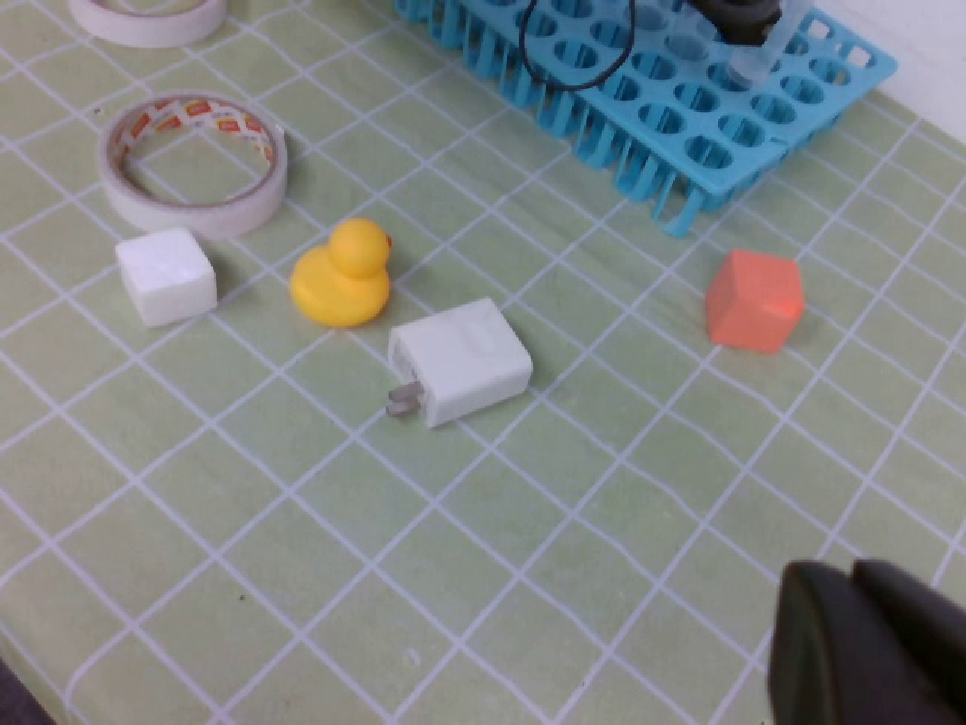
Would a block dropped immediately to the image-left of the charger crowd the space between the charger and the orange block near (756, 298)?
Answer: No.
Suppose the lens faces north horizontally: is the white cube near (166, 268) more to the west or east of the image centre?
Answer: West.
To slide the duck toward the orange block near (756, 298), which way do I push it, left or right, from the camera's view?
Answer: Right.
